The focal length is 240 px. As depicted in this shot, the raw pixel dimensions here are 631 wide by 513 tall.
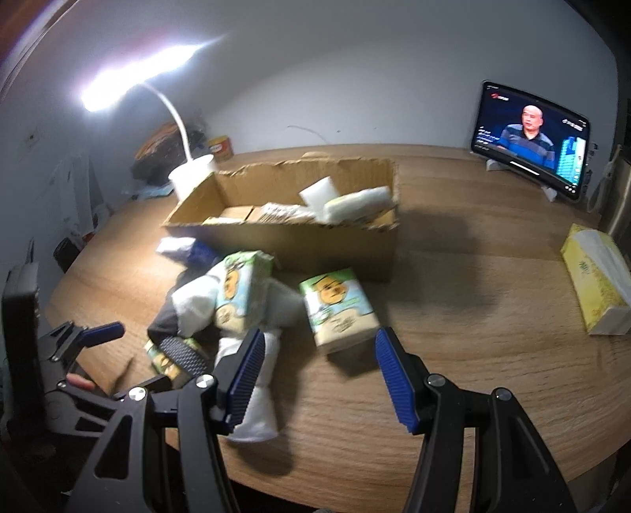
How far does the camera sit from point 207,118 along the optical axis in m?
0.50

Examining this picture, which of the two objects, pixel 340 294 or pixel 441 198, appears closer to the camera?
pixel 340 294

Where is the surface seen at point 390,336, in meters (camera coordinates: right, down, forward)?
(0.033, 0.030, 0.106)

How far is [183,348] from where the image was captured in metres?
0.18

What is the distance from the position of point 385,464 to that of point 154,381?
174 millimetres

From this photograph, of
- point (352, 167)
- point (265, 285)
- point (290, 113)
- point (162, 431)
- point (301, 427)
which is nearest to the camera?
point (162, 431)

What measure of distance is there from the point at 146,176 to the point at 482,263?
2.292 ft

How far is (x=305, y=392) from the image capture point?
0.17 metres

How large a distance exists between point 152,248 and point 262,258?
0.28 m

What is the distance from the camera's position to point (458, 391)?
6.6 centimetres

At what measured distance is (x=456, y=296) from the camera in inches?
7.72

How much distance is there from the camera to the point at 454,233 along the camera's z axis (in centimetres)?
25.0

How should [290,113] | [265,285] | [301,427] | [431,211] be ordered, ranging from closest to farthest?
[301,427] < [265,285] < [431,211] < [290,113]

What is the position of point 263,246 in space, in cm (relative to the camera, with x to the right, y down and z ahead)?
(-5.3, -2.4, 22.6)

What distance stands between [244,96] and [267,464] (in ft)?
2.13

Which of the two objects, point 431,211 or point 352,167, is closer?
point 352,167

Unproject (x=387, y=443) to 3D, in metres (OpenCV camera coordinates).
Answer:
(0.047, 0.117, 0.130)

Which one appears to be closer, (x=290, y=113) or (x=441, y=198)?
(x=441, y=198)

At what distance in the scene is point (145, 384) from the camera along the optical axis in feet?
0.42

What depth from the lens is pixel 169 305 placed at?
199 mm

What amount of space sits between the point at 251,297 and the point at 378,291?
0.11 m

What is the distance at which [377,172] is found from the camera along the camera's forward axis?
0.26 meters

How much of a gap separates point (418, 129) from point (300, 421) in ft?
1.81
